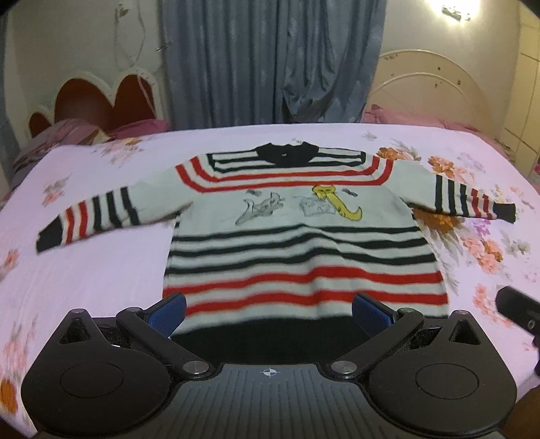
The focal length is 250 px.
Operator: How far do you reckon pixel [382, 292] is from pixel [377, 282]? Use millimeters. No need to be exact. Number only.
Robot: 18
Operator: Is pixel [214, 214] more in the foreground than pixel [382, 292]? Answer yes or no.
Robot: No
Operator: From where this photo was taken, how far away is pixel [104, 226]? Use millimeters. No need to be exact. Number only.
Robot: 411
